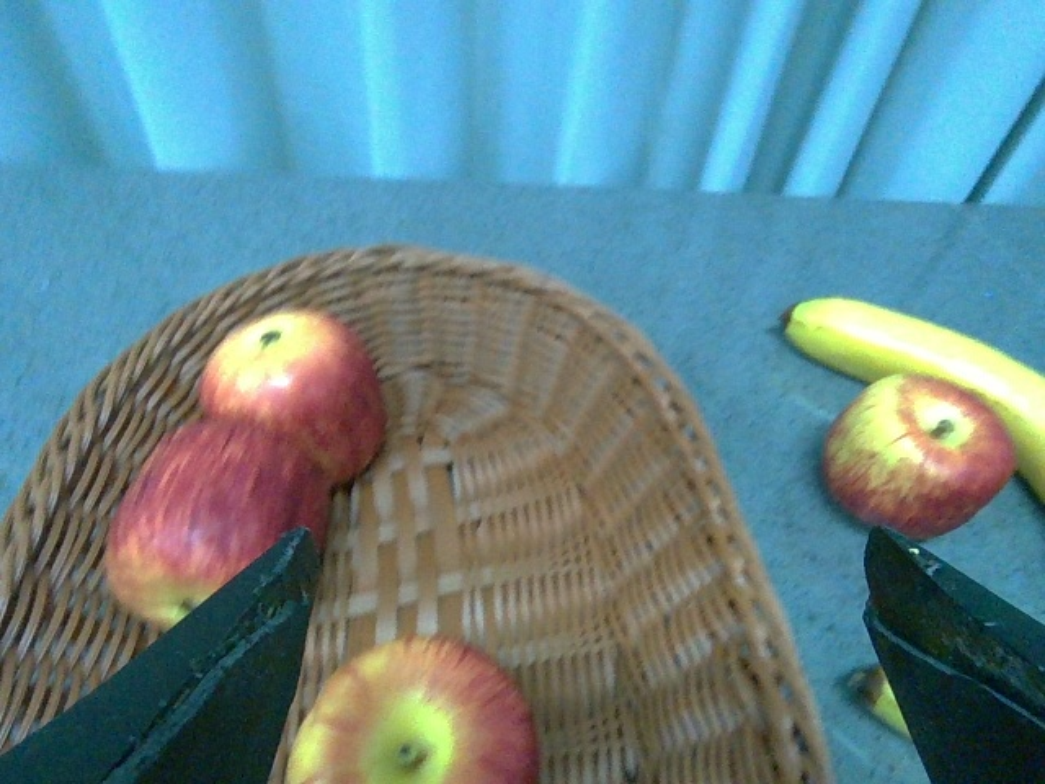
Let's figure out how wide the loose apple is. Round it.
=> 7 cm or so.
